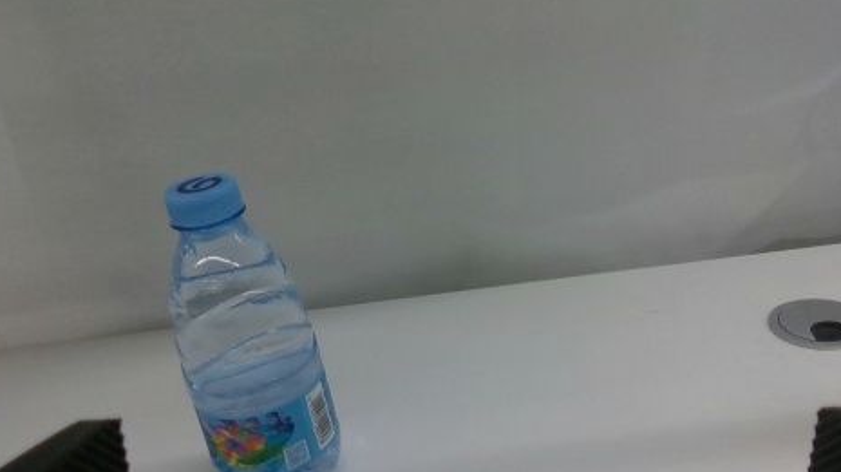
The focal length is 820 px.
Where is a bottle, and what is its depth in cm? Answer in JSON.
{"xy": [246, 339], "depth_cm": 36.7}
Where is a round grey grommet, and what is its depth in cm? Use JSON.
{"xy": [816, 324], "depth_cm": 48.9}
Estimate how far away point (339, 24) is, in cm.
52.3
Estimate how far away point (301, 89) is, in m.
0.54
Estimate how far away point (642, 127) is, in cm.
57.3
